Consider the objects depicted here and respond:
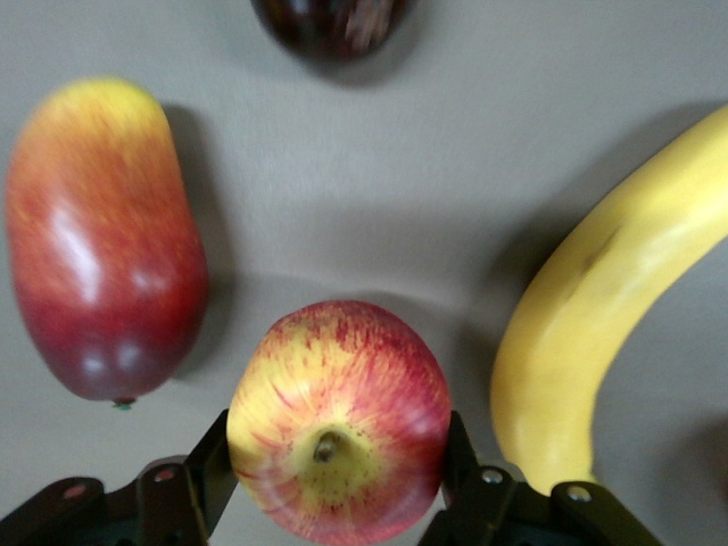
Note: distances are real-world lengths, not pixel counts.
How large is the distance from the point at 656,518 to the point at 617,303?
0.13 meters

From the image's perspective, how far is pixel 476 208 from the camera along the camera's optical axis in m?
0.19

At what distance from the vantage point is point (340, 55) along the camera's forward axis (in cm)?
15.1

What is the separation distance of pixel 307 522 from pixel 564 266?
12.6 cm

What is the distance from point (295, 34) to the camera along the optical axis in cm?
14.5

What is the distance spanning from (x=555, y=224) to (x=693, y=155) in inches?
2.10

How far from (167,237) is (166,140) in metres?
0.04

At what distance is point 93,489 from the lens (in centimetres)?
10.4

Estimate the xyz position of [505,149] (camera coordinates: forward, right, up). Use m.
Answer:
(0.186, 0.058, 0.054)

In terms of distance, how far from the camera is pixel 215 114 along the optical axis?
0.617 feet

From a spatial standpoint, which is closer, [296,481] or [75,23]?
[296,481]

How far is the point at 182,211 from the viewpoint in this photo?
162 millimetres

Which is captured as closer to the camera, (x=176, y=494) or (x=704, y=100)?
(x=176, y=494)

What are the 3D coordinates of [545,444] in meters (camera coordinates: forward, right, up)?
(0.172, 0.070, -0.065)

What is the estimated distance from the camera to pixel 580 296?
0.521 ft

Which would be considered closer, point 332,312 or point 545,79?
point 332,312

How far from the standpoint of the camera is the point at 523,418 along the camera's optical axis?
172 mm

